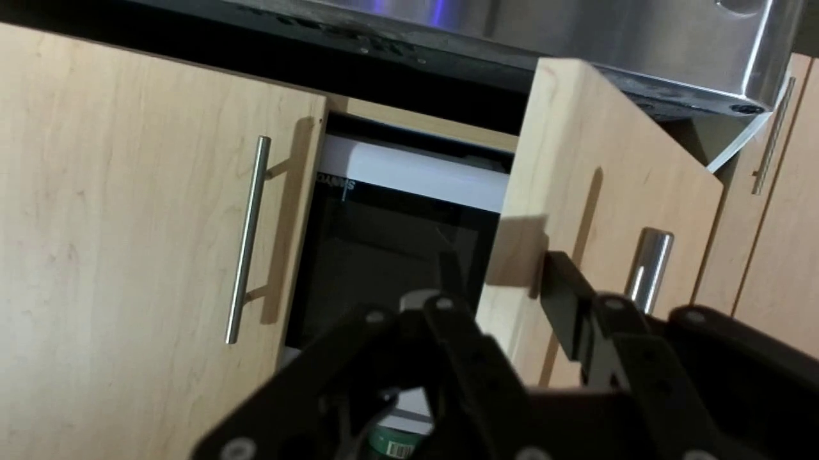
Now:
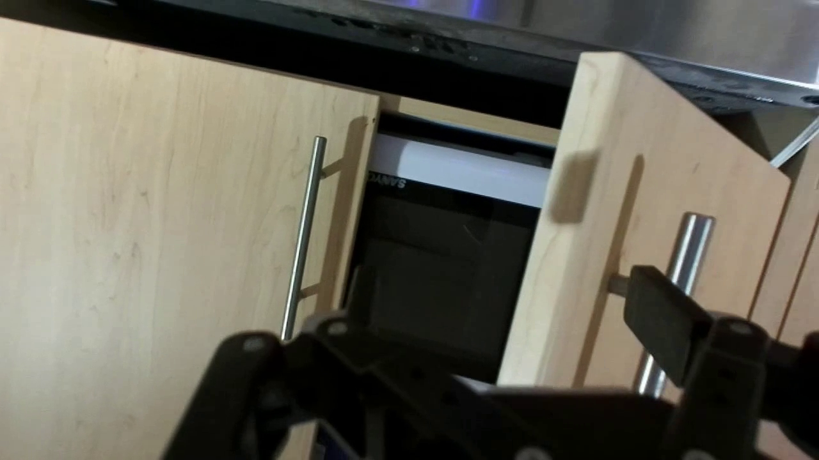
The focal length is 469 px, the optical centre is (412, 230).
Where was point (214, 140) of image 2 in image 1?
[155, 139]
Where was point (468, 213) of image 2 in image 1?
[418, 214]
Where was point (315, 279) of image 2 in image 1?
[262, 281]
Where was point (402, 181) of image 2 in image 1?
[351, 183]
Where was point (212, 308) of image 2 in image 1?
[154, 312]
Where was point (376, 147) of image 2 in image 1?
[324, 148]
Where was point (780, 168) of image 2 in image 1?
[715, 174]
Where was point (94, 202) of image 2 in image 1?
[27, 201]
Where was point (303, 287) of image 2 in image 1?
[249, 290]
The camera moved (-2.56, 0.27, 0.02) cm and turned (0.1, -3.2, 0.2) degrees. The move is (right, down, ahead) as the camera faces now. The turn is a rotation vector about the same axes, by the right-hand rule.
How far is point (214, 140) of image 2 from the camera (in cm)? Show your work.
Same point in image 1: (155, 139)
Lens distortion: small
With the camera's turn undone = (155, 139) rotated by (-0.1, 3.2, -0.2) degrees = (188, 143)
Disparity in x = 188 − 214 = -26 px
Pixels from centre = 188 − 412 = -224 px
Depth = (focal length × move right − pixels from centre × move ahead) / disparity = (469 × (-2.56) − (-224) × 0.02) / (-26) = (-1200.64 − (-4.48)) / (-26) = -1196.16 / (-26) = 46.0 cm
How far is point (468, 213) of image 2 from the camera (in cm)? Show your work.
Same point in image 1: (418, 214)
Lens distortion: small
With the camera's turn undone = (418, 214) rotated by (-0.1, 3.2, -0.2) degrees = (444, 215)
Disparity in x = 444 − 468 = -24 px
Pixels from centre = 444 − 412 = 32 px
Depth = (focal length × move right − pixels from centre × move ahead) / disparity = (469 × (-2.56) − 32 × 0.02) / (-24) = (-1200.64 − 0.64) / (-24) = -1201.28 / (-24) = 50.1 cm
